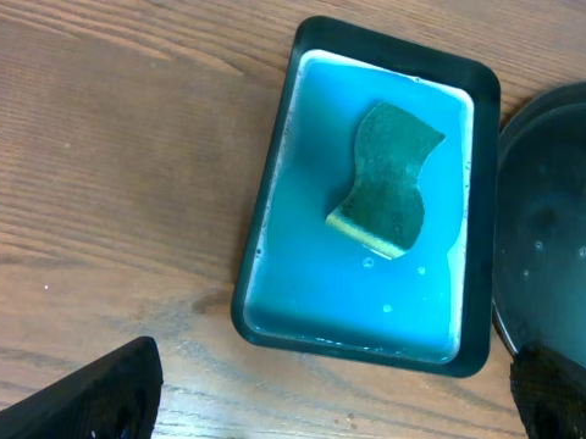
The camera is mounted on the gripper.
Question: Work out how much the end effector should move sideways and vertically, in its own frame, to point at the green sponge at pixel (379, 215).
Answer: 32 mm to the right, 58 mm down.

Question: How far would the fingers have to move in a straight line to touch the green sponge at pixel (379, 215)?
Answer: Roughly 215 mm.

